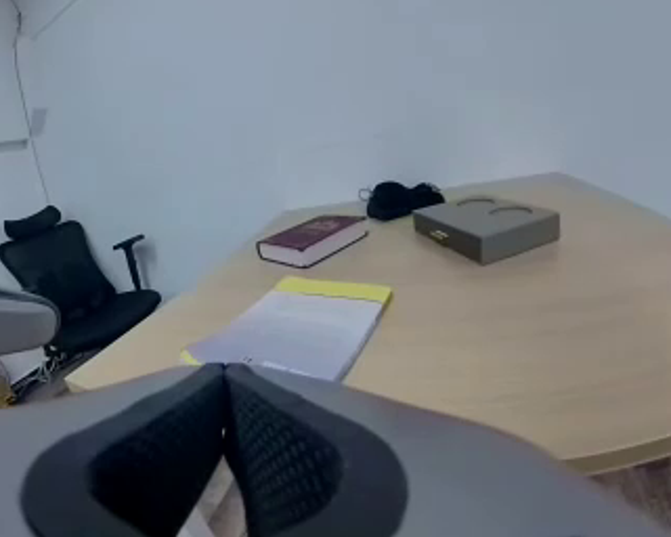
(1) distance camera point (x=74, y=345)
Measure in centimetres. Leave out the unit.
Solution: 100.7
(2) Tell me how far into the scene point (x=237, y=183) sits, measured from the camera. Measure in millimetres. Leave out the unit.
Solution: 1197
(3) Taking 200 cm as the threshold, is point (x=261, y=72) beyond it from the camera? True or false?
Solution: False
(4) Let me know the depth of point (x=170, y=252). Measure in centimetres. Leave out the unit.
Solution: 139.0
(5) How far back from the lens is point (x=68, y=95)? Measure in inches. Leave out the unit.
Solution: 43.4
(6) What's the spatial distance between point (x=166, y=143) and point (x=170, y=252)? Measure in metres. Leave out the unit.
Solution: 0.537
